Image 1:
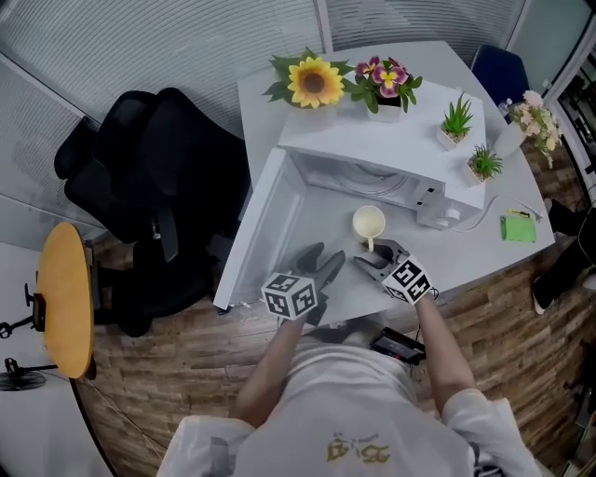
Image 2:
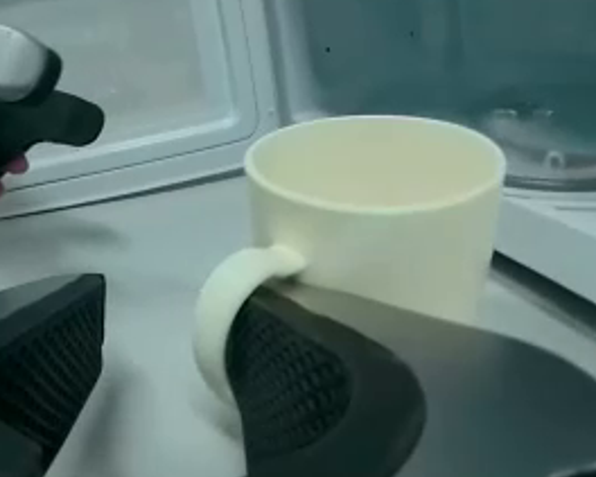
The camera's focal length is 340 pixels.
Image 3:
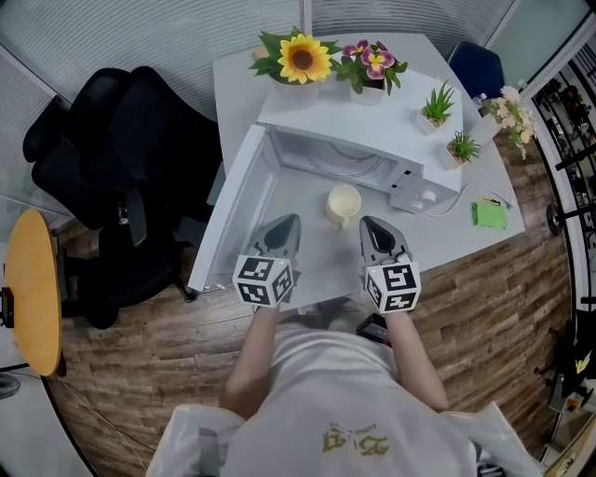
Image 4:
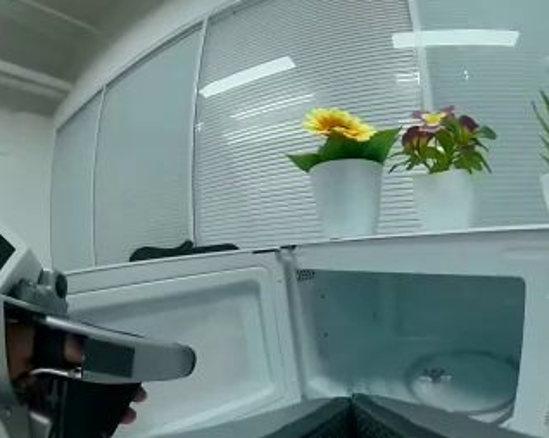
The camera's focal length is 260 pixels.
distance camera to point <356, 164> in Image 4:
31.4 cm.
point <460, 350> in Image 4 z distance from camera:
31.4 cm.
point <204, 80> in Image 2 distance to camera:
26.6 cm.
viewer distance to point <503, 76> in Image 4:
68.2 cm.
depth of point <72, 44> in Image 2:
19.9 cm.
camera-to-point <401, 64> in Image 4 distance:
89.0 cm.
